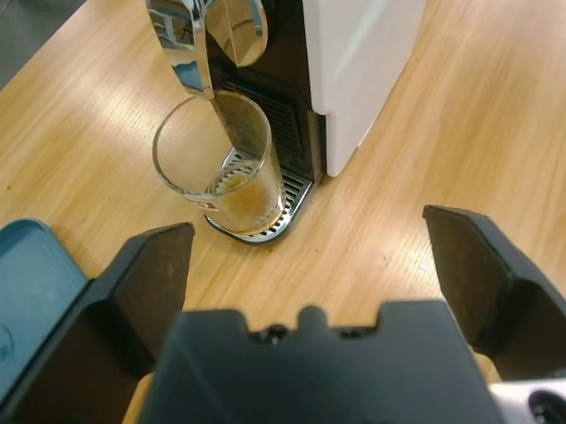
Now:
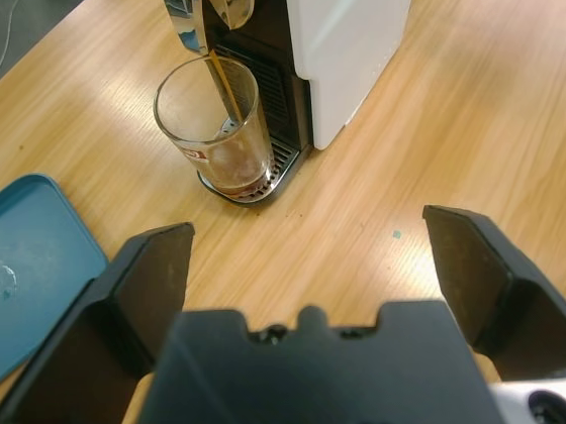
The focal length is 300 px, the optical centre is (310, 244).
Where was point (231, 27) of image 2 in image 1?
[239, 64]
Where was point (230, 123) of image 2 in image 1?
[236, 154]
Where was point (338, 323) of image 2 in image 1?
hidden
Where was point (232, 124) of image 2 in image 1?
[238, 156]
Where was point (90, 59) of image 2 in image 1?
[77, 85]
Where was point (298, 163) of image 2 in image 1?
[311, 192]
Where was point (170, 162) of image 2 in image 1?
[171, 197]
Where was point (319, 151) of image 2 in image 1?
[332, 178]
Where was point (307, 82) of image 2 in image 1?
[324, 116]
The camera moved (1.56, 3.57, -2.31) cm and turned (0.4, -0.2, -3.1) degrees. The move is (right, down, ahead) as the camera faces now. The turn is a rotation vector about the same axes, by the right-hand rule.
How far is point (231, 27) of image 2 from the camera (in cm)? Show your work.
Same point in image 1: (239, 64)
Lens distortion: small
With the camera's turn undone = (239, 64) rotated by (-0.4, 0.2, 3.1) degrees = (250, 63)
Parallax in y = 63 - 27 = 36 px
Pixels from centre = 63 - 244 = -181 px
Depth = (focal length × move down - pixels from centre × move ahead) / parallax = (300 × 3.57 - (-181) × (-2.31)) / 36 = (1071 - 418.11) / 36 = 652.89 / 36 = 18.1 cm
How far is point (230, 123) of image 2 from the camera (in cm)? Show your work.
Same point in image 1: (236, 154)
Lens distortion: small
With the camera's turn undone = (236, 154) rotated by (-0.4, 0.2, 3.1) degrees = (242, 153)
Parallax in y = 153 - 123 = 30 px
Pixels from centre = 153 - 244 = -91 px
Depth = (focal length × move down - pixels from centre × move ahead) / parallax = (300 × 3.57 - (-91) × (-2.31)) / 30 = (1071 - 210.21) / 30 = 860.79 / 30 = 28.7 cm
